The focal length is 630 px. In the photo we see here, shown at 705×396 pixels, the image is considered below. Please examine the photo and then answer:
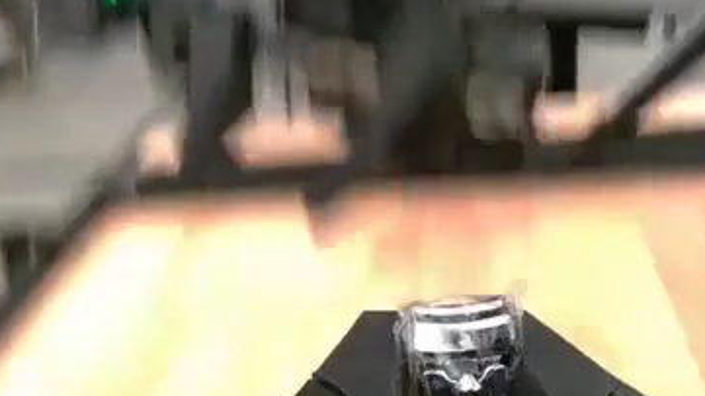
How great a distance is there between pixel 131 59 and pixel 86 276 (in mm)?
3897

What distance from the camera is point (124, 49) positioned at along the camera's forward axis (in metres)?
4.444

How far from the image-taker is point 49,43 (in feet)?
14.994

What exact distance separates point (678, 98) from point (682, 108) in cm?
2.6

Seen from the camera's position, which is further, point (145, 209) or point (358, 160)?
point (145, 209)

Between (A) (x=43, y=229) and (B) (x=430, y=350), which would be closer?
(B) (x=430, y=350)

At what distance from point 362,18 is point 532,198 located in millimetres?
382

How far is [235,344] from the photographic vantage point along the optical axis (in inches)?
19.08

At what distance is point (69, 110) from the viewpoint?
3544 millimetres

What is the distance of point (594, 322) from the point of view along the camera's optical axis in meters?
0.441

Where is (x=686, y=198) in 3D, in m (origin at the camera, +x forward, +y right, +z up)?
(0.549, 0.301, 0.000)

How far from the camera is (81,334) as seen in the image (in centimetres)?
52.4

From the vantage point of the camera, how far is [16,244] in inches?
25.16

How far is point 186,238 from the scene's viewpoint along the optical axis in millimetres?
626

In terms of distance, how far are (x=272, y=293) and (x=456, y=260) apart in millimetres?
156

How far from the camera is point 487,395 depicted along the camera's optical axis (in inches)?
3.41

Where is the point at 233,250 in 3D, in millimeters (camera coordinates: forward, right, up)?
(596, -110, -49)

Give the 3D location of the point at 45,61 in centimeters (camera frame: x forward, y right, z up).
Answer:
(444.8, -207.9, 92.8)

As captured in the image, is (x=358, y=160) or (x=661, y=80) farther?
(x=661, y=80)

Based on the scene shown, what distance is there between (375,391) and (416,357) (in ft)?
0.053

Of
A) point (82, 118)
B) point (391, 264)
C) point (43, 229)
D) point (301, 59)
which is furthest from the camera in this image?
point (82, 118)

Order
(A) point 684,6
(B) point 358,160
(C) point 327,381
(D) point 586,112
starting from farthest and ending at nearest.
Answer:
(A) point 684,6
(D) point 586,112
(B) point 358,160
(C) point 327,381

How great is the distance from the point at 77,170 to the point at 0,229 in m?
2.385
